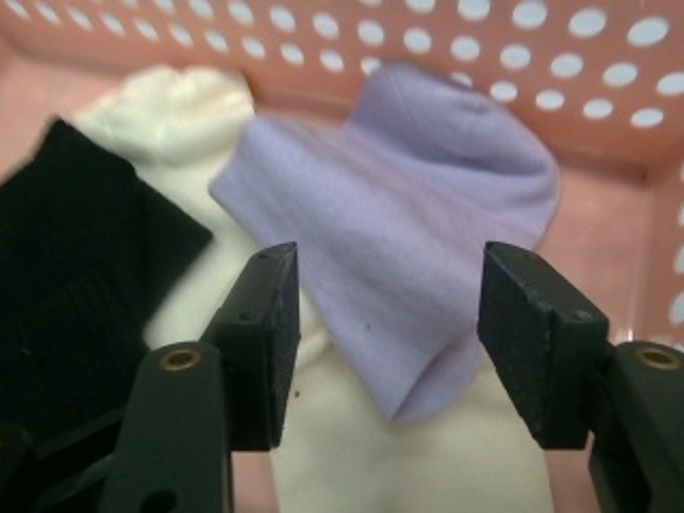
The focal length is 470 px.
Measured from the camera, the black sock at column 41, row 278 is 14.4 cm away.
The lilac sock at column 405, row 225 lies at roughly 12.3 cm from the camera.
The camera is separated from the surface at column 569, row 355 by 7.0 cm.
The surface at column 300, row 54 lies at roughly 16.2 cm from the camera.
Measured from the camera, the cream sock at column 383, row 458 is 13.7 cm away.
The surface at column 516, row 63 and the surface at column 240, row 330 differ in depth, and the closer of them is the surface at column 240, row 330.
